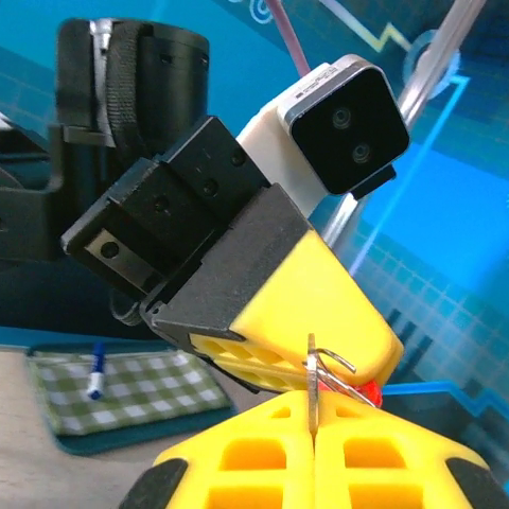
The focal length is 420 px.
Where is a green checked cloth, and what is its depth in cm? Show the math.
Pixel: (154, 386)
Edge pixels: (38, 394), (224, 392)
Apparent span = √((224 - 38)² + (394 - 392)²) = 186 px
Actual span ≈ 30.0 cm
Distance = focal length × actual span / apparent span = 420 × 30.0 / 186 = 67.7 cm
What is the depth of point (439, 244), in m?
0.770
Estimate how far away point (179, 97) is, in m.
0.198
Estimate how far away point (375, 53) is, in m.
0.788
